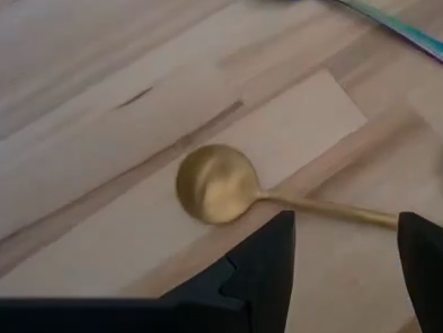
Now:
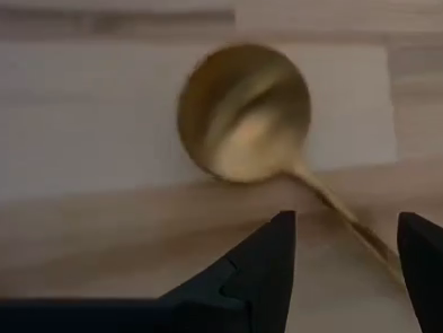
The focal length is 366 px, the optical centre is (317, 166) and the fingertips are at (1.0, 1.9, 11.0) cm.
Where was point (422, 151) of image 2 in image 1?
[379, 107]
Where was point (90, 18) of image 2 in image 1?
[179, 142]
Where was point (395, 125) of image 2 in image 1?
[355, 103]
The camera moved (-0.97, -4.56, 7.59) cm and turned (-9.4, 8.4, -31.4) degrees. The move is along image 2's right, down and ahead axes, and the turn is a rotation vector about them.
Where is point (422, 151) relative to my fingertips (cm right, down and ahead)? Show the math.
Match in image 1: (379, 107)
Lens distortion: small
Corrected for the turn = (379, 107) rotated by (9.4, -8.4, 31.4) degrees = (366, 76)
Disparity in y = 76 - 151 = -75 px
Pixels from centre = 76 - 166 = -90 px
Depth = (focal length * move down - pixels from centre * move ahead) / disparity = (366 * (-4.56) - (-90) * 7.59) / (-75) = (-1668.96 - (-683.1)) / (-75) = -985.86 / (-75) = 13.1 cm
Right of the camera = (x - centre x) * depth / focal length = (422 - 317) * 13.1 / 366 = 3.8 cm
Down from the camera = (y - centre y) * depth / focal length = (151 - 166) * 13.1 / 366 = -0.5 cm
From the fingertips = (right, down, depth) - fingertips = (3.8, -0.5, 13.1) - (1.0, 1.9, 11.0) = (2.8, -2.4, 2.1) cm
Between the fingers? no
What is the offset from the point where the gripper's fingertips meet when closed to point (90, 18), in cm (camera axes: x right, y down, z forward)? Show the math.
Match in image 1: (179, 142)
Lens distortion: small
Corrected for the turn = (179, 142) rotated by (9.4, -8.4, 31.4) degrees = (163, -13)
Disparity in x = 163 - 90 = 73 px
Pixels from centre = 163 - 317 = -154 px
Depth = (focal length * move right - pixels from centre * move ahead) / disparity = (366 * (-0.97) - (-154) * 7.59) / 73 = (-355.02 - (-1168.86)) / 73 = 813.84 / 73 = 11.1 cm
Right of the camera = (x - centre x) * depth / focal length = (90 - 317) * 11.1 / 366 = -6.9 cm
Down from the camera = (y - centre y) * depth / focal length = (18 - 166) * 11.1 / 366 = -4.5 cm
From the fingertips = (right, down, depth) - fingertips = (-6.9, -4.5, 11.1) - (1.0, 1.9, 11.0) = (-7.9, -6.4, 0.1) cm
Between the fingers? no
